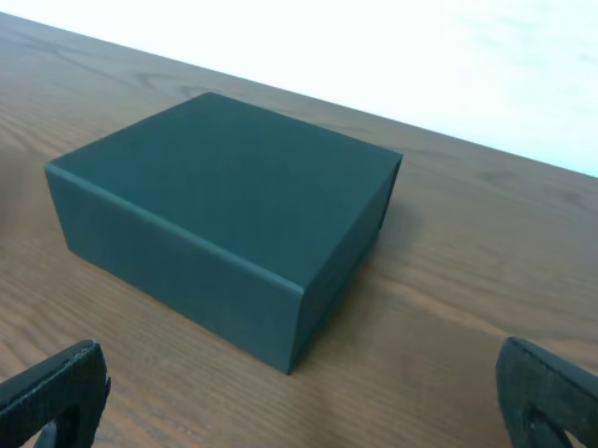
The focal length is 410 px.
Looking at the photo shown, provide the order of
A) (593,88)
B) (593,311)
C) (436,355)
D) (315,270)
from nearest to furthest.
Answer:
(315,270) < (436,355) < (593,311) < (593,88)

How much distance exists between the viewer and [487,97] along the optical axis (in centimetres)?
55.5

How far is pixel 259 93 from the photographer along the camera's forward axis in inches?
24.64

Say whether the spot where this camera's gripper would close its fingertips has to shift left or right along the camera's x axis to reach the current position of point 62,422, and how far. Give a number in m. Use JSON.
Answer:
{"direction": "left", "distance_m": 0.049}

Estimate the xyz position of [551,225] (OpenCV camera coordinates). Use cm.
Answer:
(26.7, 0.2, 42.9)

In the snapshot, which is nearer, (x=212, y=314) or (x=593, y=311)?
(x=212, y=314)

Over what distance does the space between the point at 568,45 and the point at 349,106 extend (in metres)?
0.293

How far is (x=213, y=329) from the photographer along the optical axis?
27.1 centimetres

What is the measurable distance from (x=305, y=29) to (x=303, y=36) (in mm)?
11

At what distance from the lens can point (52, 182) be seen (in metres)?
0.272

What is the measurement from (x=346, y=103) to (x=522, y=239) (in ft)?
1.146

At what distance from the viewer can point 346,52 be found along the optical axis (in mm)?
604

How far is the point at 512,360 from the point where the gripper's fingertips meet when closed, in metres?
0.048

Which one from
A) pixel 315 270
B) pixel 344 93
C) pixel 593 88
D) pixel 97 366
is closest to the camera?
pixel 97 366

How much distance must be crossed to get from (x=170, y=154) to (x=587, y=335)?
0.348 meters

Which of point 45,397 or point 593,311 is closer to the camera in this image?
point 45,397

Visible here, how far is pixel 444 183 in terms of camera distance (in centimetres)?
47.2

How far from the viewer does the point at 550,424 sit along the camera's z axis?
0.074 meters

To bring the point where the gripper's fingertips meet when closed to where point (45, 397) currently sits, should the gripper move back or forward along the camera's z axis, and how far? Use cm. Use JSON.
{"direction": "back", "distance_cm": 1.9}

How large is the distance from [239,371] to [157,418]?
5.5cm

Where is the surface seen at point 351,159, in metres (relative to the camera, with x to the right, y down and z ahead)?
(0.041, -0.050, 0.314)

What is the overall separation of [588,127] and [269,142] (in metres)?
0.449

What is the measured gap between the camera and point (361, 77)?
612mm

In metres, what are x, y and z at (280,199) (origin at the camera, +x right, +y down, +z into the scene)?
(-0.012, -0.016, 0.266)

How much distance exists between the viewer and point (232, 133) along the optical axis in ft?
1.081

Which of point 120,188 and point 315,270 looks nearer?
point 315,270

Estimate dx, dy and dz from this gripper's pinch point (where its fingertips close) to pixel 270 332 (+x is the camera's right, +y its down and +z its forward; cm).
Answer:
(-1.6, 3.0, 14.4)
